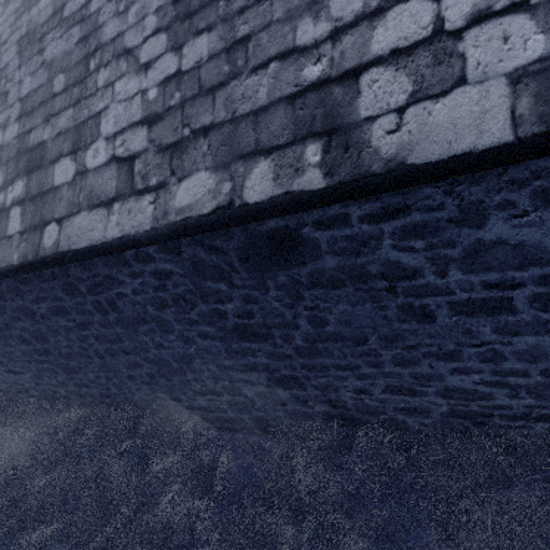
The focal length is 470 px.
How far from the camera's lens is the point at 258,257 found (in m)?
3.51

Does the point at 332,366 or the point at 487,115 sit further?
the point at 332,366

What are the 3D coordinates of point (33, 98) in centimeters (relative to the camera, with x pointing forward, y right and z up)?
(498, -259, 191)

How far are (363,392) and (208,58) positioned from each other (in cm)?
296

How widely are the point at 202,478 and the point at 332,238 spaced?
3.25 m

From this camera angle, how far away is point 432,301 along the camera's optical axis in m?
3.11

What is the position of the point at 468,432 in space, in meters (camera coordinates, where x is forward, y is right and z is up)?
(3.80, 1.53, -1.23)

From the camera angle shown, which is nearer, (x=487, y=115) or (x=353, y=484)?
(x=487, y=115)

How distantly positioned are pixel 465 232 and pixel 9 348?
6565 mm

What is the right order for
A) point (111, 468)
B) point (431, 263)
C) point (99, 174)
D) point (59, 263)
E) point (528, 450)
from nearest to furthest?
point (431, 263) < point (528, 450) < point (99, 174) < point (59, 263) < point (111, 468)

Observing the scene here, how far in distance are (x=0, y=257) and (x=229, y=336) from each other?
2576 millimetres

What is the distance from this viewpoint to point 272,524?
4.22 metres

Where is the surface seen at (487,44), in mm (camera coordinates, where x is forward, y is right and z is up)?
(2149, 1008, 1095)

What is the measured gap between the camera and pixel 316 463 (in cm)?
438

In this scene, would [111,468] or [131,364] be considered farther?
[111,468]

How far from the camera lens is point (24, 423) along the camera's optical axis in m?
7.70

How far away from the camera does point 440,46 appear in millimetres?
2292

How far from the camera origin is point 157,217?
11.3 ft

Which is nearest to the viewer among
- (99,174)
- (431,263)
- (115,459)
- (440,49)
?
(440,49)

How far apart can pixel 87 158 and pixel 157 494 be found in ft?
11.4

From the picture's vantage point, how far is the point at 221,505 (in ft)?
15.5

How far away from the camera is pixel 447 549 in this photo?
3.28 meters

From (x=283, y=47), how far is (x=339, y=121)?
0.74 metres
